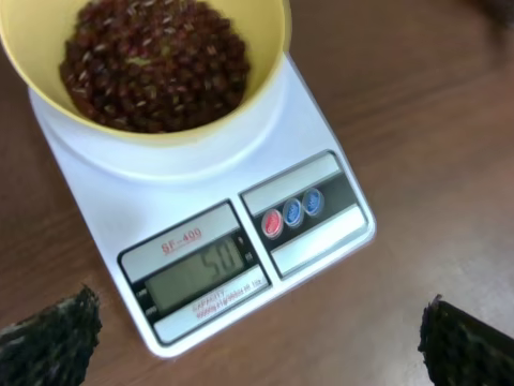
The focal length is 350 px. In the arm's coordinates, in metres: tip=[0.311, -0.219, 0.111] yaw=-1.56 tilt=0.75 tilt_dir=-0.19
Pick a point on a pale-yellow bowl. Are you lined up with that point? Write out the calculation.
Pale-yellow bowl: at (20, 58)
Spot straight below the gripper: (230, 303)
Offset right in the image ≈ -0.094 m
Offset up in the image ≈ 0.097 m
Image right, in the arm's axes = (cos(yaw), sin(yaw)) = (cos(-1.56), sin(-1.56)) = (0.011, -1.000)
Image up, in the arm's axes = (-sin(yaw), cos(yaw)) = (1.000, 0.011)
Move = offset right × image right + offset up × image up = -0.094 × (0.011, -1.000) + 0.097 × (1.000, 0.011) = (0.096, 0.095) m
New position = tip + move = (0.311, -0.219) + (0.096, 0.095) = (0.407, -0.124) m
Length of the move = √(0.096² + 0.095²) = 0.135 m
Lined up (within 0.02 m)? 0.135 ≥ 0.02, so no
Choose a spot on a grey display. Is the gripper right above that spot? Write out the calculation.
Grey display: at (203, 269)
Spot straight below the gripper: (230, 303)
Offset right in the image ≈ -0.015 m
Offset up in the image ≈ 0.018 m
Image right, in the arm's axes = (cos(yaw), sin(yaw)) = (cos(-1.56), sin(-1.56)) = (0.011, -1.000)
Image up, in the arm's axes = (-sin(yaw), cos(yaw)) = (1.000, 0.011)
Move = offset right × image right + offset up × image up = -0.015 × (0.011, -1.000) + 0.018 × (1.000, 0.011) = (0.018, 0.015) m
New position = tip + move = (0.311, -0.219) + (0.018, 0.015) = (0.329, -0.204) m
Length of the move = √(0.018² + 0.015²) = 0.023 m
Lined up (within 0.02 m)? 0.023 ≥ 0.02, so no
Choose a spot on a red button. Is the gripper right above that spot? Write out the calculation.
Red button: at (273, 224)
Spot straight below the gripper: (230, 303)
Offset right in the image ≈ 0.023 m
Offset up in the image ≈ 0.045 m
Image right, in the arm's axes = (cos(yaw), sin(yaw)) = (cos(-1.56), sin(-1.56)) = (0.011, -1.000)
Image up, in the arm's axes = (-sin(yaw), cos(yaw)) = (1.000, 0.011)
Move = offset right × image right + offset up × image up = 0.023 × (0.011, -1.000) + 0.045 × (1.000, 0.011) = (0.045, -0.023) m
New position = tip + move = (0.311, -0.219) + (0.045, -0.023) = (0.356, -0.242) m
Length of the move = √(0.045² + (-0.023)²) = 0.051 m
Lined up (within 0.02 m)? 0.051 ≥ 0.02, so no
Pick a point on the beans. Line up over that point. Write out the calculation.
Beans: at (153, 58)
Spot straight below the gripper: (230, 303)
Offset right in the image ≈ -0.048 m
Offset up in the image ≈ 0.126 m
Image right, in the arm's axes = (cos(yaw), sin(yaw)) = (cos(-1.56), sin(-1.56)) = (0.011, -1.000)
Image up, in the arm's axes = (-sin(yaw), cos(yaw)) = (1.000, 0.011)
Move = offset right × image right + offset up × image up = -0.048 × (0.011, -1.000) + 0.126 × (1.000, 0.011) = (0.125, 0.049) m
New position = tip + move = (0.311, -0.219) + (0.125, 0.049) = (0.436, -0.170) m
Length of the move = √(0.125² + 0.049²) = 0.134 m
Lined up before the move (within 0.02 m)? 0.134 ≥ 0.02, so no
